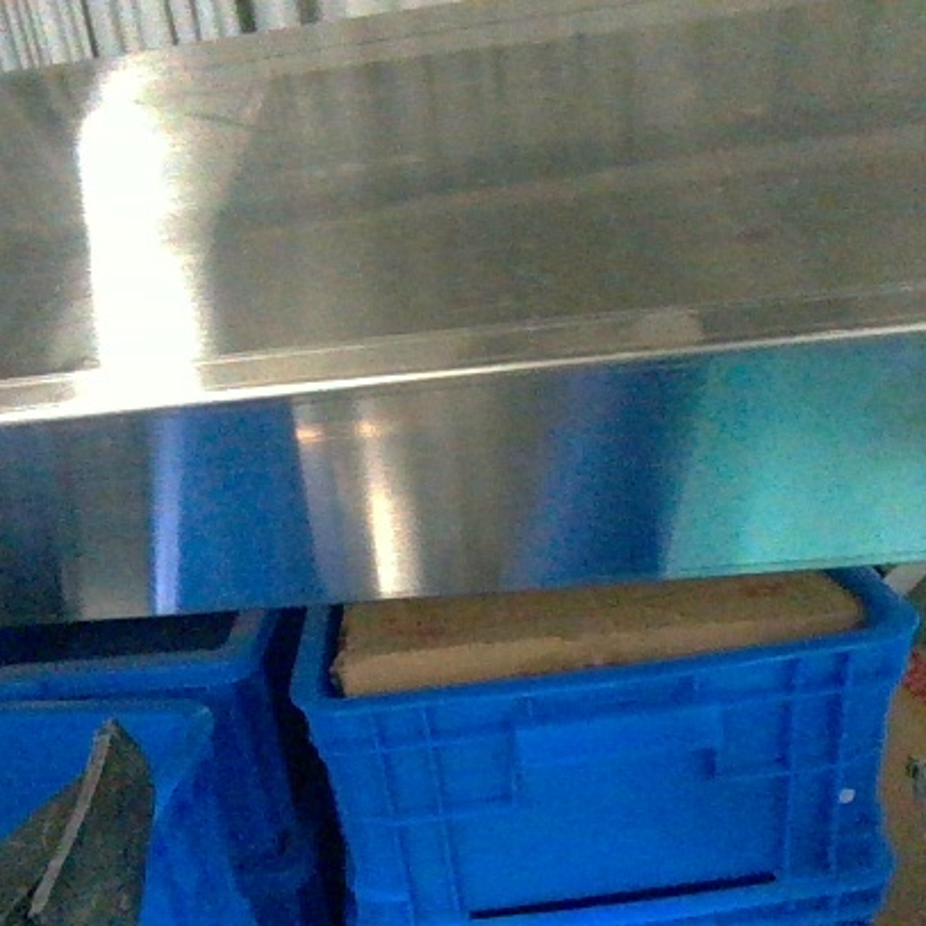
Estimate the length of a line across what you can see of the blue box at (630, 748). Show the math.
Actual size: about 28.7 cm
Opposite edges: (330, 771), (883, 729)
Apparent size = sqrt((883 - 330)^2 + (771 - 729)^2) = 555 px
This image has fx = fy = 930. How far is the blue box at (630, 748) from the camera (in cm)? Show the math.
Distance from the camera = focal length * actual size / apparent size = 930 * 28.7 / 555 = 48.1 cm
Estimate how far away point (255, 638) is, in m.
0.52
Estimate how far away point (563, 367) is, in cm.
26.7
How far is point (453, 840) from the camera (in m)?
0.49
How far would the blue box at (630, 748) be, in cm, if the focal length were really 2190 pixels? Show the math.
Distance from the camera = focal length * actual size / apparent size = 2190 * 28.7 / 555 = 113.2 cm
